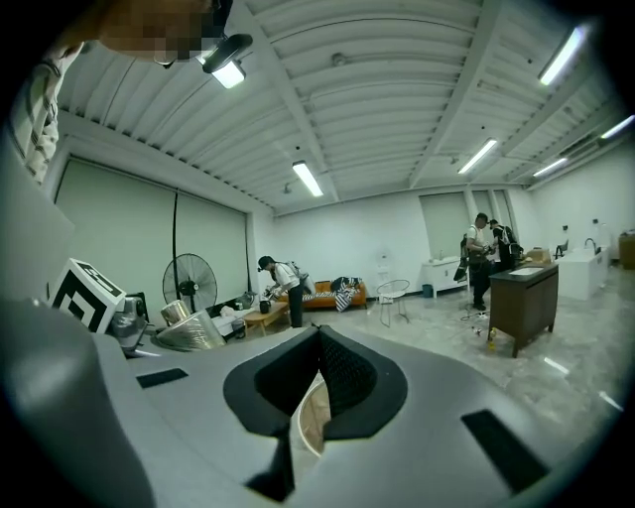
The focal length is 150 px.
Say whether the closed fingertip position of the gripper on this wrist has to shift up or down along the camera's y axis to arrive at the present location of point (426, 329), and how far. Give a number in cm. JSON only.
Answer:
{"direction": "down", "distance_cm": 100.1}

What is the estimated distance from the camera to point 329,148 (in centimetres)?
202.1

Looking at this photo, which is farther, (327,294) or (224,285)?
(327,294)

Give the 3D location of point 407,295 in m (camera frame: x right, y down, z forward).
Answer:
(2.174, 1.047, 3.323)

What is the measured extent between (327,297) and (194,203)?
315.1 cm

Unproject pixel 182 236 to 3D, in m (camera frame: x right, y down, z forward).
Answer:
(-2.109, -0.249, 1.828)

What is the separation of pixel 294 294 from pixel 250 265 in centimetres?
153.2

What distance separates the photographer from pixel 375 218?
357.3 centimetres

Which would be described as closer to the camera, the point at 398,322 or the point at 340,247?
the point at 398,322

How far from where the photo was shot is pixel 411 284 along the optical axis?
129.85 inches

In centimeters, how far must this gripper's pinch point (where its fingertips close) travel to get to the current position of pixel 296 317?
245.9

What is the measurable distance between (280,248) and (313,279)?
1252mm

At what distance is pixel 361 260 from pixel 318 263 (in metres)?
1.086

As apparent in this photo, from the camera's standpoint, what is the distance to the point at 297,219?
405.9 centimetres

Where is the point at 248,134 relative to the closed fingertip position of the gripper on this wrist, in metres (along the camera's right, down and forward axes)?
(-0.886, -1.551, 1.395)

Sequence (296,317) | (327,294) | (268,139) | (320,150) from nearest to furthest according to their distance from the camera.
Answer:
(268,139)
(320,150)
(296,317)
(327,294)

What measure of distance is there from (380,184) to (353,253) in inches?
72.89

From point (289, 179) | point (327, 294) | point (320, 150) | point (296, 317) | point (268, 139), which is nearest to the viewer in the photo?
point (268, 139)

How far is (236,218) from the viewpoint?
3030mm

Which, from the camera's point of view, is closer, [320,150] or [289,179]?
[320,150]

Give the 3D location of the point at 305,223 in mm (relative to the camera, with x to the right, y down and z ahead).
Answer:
(-381, -788, 4000)

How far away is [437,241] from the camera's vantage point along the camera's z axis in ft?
10.557

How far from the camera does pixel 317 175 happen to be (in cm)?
269.3

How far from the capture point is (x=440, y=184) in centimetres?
299.4

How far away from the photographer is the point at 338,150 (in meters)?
2.074

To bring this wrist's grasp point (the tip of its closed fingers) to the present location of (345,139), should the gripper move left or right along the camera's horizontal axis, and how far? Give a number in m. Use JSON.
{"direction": "right", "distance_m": 0.390}

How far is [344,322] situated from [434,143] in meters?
3.353
